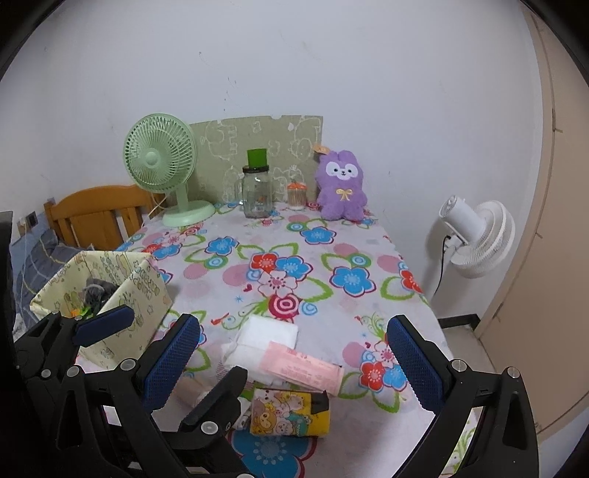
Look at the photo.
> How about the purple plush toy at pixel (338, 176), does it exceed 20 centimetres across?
No
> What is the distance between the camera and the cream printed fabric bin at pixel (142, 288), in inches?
9.8 inches
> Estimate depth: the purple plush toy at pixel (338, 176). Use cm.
57.9 centimetres
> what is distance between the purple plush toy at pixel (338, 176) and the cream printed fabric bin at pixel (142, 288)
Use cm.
52.5 centimetres
